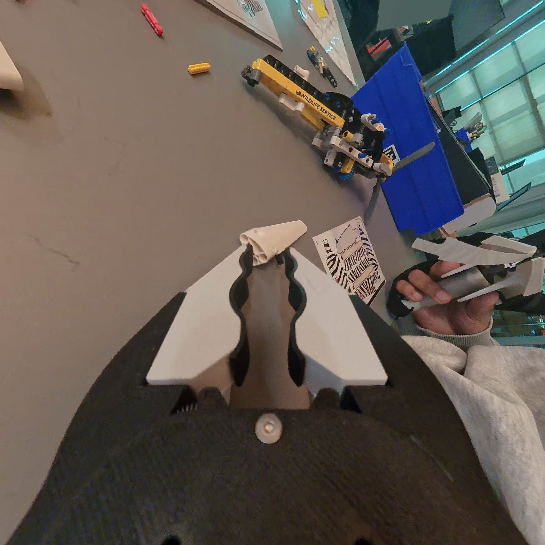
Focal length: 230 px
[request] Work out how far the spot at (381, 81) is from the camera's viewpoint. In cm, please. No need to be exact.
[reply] 38 cm
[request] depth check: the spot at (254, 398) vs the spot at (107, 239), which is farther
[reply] The spot at (254, 398)
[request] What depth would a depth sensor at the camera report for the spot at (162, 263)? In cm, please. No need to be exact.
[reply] 12 cm
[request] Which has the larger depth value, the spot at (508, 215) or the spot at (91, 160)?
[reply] The spot at (508, 215)
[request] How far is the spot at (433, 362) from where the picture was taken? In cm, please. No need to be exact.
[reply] 18 cm
